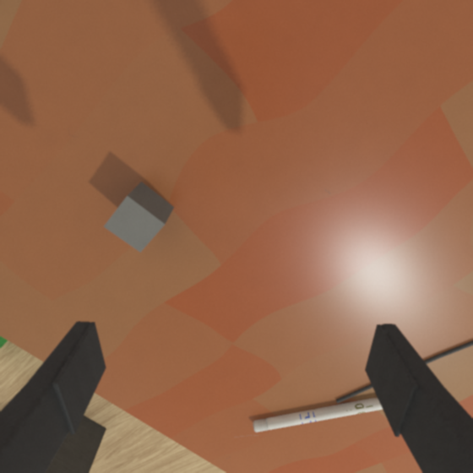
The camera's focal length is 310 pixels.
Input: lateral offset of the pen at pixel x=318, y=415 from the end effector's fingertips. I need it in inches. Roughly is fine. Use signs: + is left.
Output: -3
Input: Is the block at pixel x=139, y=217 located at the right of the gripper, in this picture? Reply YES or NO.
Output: NO
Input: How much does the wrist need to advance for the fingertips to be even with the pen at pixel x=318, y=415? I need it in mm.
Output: 91
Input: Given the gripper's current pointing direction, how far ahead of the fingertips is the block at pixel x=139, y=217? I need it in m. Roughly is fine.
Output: 0.07
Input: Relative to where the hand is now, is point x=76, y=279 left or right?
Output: left
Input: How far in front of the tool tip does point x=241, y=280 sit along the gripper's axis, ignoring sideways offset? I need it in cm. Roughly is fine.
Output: 9
